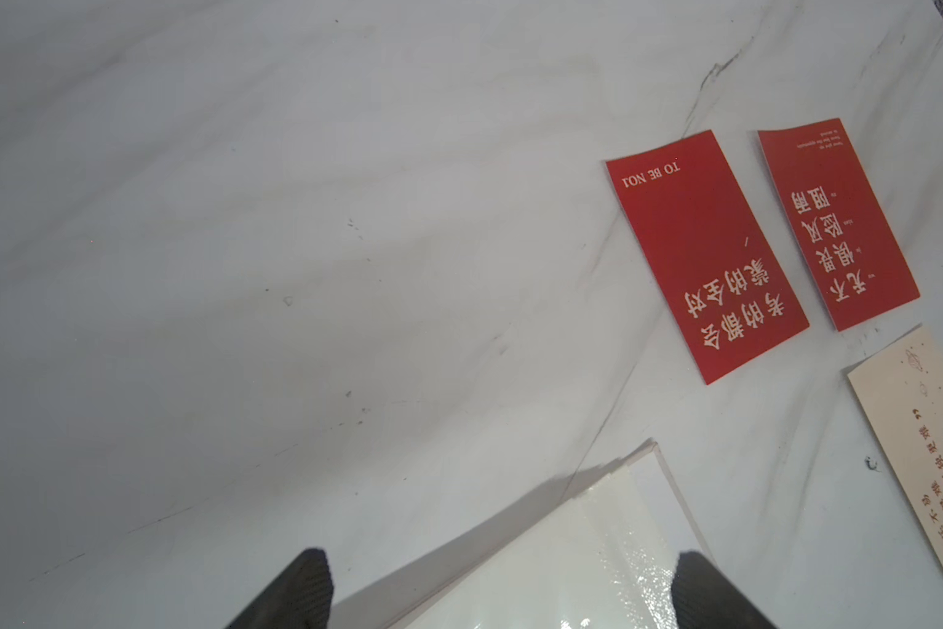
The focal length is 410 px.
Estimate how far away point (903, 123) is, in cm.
34.4
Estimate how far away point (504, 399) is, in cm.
21.7
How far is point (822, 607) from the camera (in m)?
0.234
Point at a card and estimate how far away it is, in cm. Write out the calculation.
Location: (710, 256)
Edges: (655, 149), (758, 355)
Size in the image = √((758 - 655)² + (355 - 149)²) = 230 px
Actual size ≈ 14.1 cm
Depth = focal length × actual size / size in the image = 410 × 14.1 / 230 = 25.1 cm
